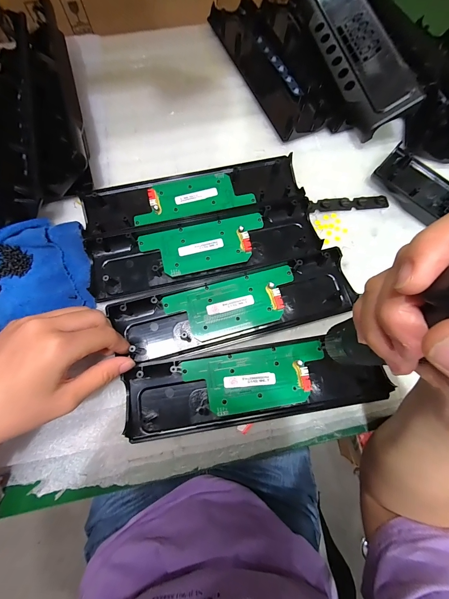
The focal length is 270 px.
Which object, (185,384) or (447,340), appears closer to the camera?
(447,340)

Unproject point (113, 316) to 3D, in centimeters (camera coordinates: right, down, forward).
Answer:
(-11.1, 1.7, 26.7)

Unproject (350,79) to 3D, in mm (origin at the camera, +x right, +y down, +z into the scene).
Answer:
(153, -267, 325)

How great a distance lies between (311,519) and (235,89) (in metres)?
0.632

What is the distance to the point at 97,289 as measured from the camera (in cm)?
28.1

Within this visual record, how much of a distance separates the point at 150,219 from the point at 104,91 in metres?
0.219

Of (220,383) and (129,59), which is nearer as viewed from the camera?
(220,383)

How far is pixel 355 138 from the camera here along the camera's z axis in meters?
0.342

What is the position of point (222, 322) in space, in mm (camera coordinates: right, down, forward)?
(-2, 24, 271)

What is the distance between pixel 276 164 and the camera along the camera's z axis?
312mm

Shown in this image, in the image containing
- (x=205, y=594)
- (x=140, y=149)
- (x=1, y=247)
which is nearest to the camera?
(x=205, y=594)

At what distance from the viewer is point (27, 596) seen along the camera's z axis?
82.5cm

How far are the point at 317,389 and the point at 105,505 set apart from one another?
1.173ft

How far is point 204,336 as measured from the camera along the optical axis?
0.884ft

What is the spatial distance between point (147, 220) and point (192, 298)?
0.104 meters

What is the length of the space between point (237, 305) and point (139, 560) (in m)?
0.309

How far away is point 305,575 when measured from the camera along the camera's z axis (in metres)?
0.303

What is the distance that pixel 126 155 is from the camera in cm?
33.1

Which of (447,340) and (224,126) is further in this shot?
(224,126)

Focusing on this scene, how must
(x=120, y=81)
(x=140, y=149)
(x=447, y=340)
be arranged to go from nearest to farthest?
(x=447, y=340)
(x=140, y=149)
(x=120, y=81)

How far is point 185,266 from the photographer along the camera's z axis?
0.286 metres

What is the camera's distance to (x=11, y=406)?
6.87 inches

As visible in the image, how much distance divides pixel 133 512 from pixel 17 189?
0.434m
